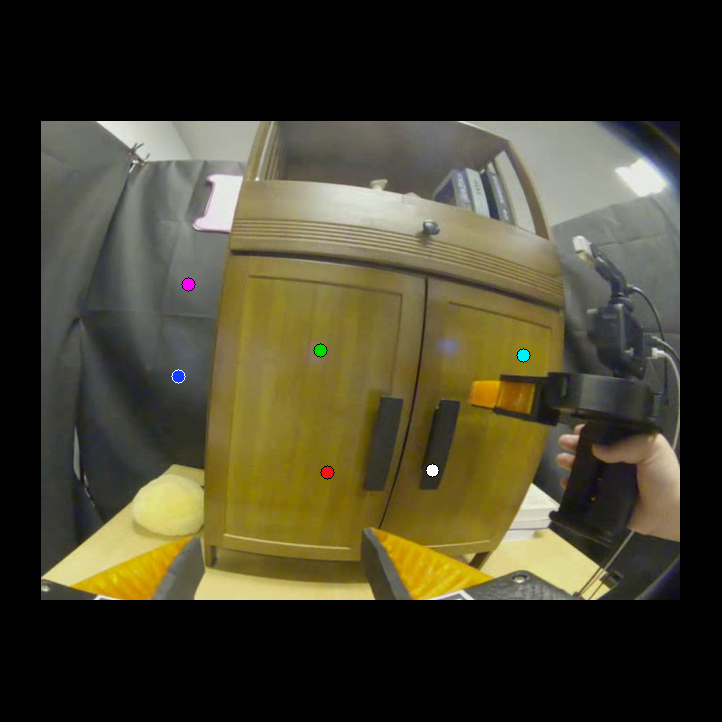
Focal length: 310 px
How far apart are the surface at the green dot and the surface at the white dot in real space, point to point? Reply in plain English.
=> Looks like 26.2 cm.
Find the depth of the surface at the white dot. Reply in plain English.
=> I'd say 43.4 cm.
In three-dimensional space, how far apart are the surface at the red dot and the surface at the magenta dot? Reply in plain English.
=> roughly 89.4 cm
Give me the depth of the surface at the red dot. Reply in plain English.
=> It's 42.0 cm away.
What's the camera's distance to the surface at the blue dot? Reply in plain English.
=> Somewhere near 90.1 cm.
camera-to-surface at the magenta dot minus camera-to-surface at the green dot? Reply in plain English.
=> Depth difference is 51.0 cm.
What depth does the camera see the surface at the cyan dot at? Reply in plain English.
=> Estimated at 48.0 cm.
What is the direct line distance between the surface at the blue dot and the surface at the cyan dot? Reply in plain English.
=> My estimate is 98.7 cm.
